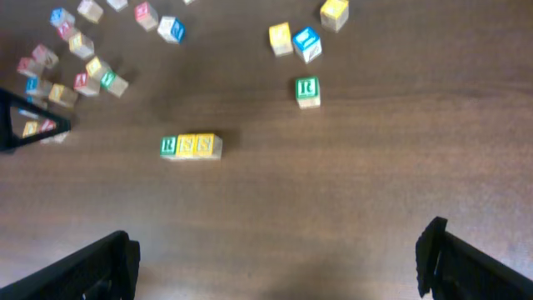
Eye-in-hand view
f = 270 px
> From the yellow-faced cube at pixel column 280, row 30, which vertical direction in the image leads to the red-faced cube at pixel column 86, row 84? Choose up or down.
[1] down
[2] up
1
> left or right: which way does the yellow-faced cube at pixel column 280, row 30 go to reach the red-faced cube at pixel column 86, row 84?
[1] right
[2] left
2
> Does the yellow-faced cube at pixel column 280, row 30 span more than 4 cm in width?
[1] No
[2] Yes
1
